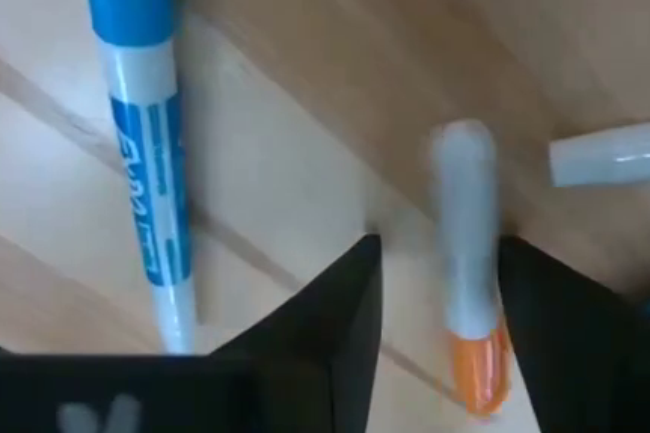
What's the spacing between the jaw tips and the orange marker seen at (465, 171)?
a) 30 mm
b) 48 mm
c) 19 mm
Answer:
a
